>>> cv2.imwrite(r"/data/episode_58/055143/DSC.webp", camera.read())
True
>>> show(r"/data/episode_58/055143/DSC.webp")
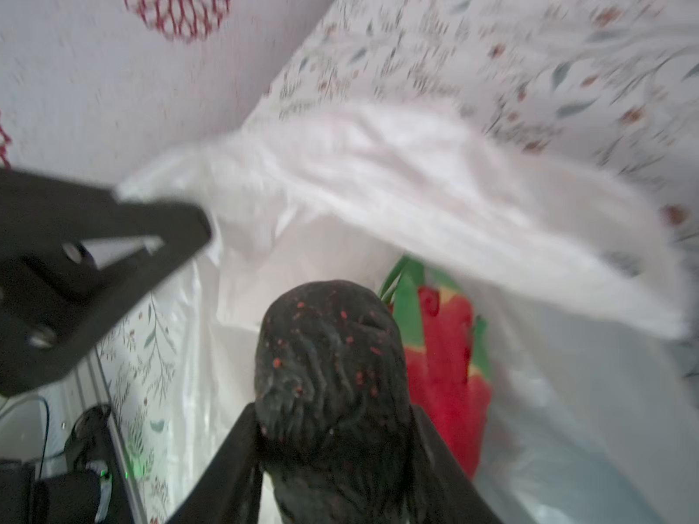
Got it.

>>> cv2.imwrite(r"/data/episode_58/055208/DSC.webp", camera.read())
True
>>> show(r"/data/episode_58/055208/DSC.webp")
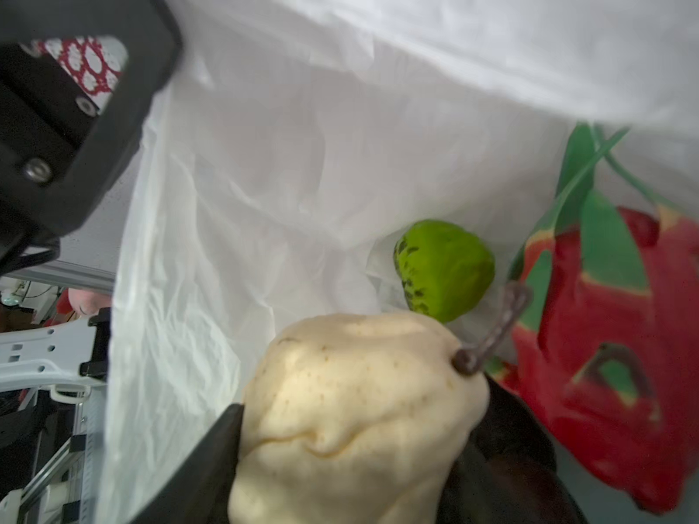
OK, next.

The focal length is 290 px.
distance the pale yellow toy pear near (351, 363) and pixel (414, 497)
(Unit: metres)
0.032
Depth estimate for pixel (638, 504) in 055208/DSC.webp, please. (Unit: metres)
0.135
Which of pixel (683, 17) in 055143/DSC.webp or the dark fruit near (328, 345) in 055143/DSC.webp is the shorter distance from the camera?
dark fruit near (328, 345) in 055143/DSC.webp
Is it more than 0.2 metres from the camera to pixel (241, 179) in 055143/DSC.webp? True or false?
False.
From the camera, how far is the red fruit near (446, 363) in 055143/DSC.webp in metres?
0.178
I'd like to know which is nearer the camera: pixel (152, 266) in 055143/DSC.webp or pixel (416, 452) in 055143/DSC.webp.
pixel (416, 452) in 055143/DSC.webp
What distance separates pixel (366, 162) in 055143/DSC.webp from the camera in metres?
0.109
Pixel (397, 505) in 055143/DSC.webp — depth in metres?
0.075
